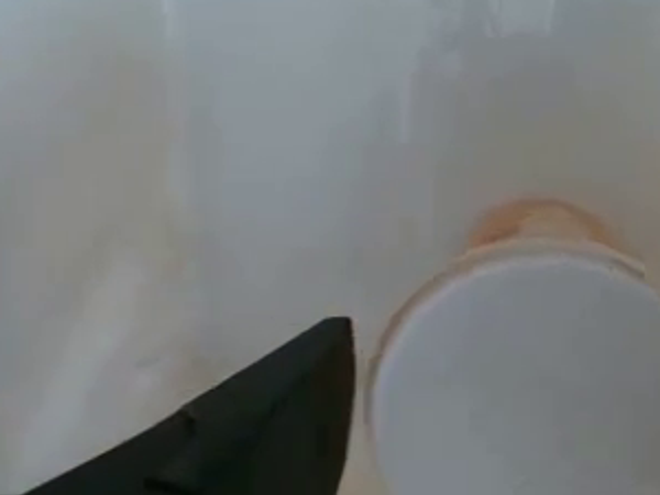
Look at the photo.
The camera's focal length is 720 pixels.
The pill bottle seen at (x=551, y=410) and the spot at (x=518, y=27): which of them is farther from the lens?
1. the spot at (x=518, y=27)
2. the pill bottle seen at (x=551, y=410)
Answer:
1
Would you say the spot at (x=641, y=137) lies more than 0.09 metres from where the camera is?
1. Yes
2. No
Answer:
1
